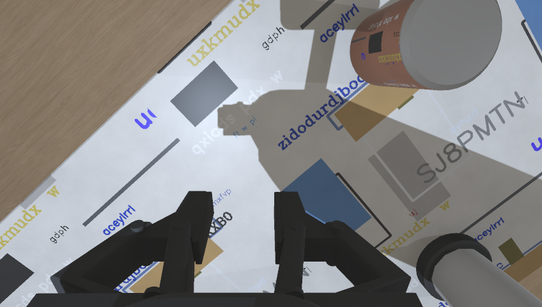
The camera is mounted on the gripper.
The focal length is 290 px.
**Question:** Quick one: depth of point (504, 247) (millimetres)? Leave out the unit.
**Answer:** 381

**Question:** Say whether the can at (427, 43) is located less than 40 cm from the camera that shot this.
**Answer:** Yes

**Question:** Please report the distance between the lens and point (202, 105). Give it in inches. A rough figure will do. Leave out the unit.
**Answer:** 12

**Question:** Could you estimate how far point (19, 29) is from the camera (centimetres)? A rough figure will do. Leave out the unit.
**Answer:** 87

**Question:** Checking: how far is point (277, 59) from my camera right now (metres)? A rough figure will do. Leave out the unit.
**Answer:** 0.30

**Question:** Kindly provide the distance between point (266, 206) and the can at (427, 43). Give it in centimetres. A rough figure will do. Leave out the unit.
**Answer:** 23

